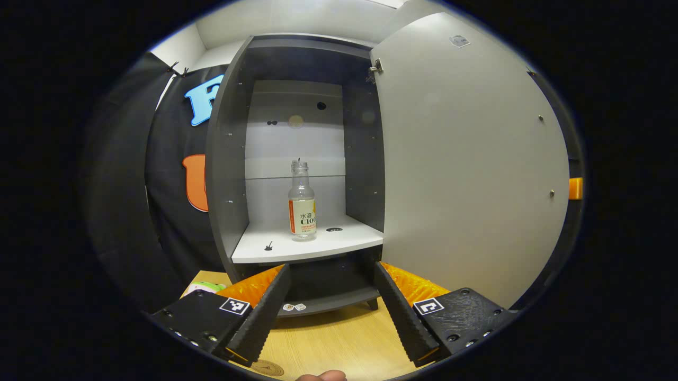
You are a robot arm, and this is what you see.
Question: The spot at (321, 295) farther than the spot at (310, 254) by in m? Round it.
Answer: 0.07

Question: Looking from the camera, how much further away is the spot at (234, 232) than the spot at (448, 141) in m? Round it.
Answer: 0.11

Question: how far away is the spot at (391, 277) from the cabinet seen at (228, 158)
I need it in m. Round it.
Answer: 0.38

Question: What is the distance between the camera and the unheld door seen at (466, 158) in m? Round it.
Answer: 0.19

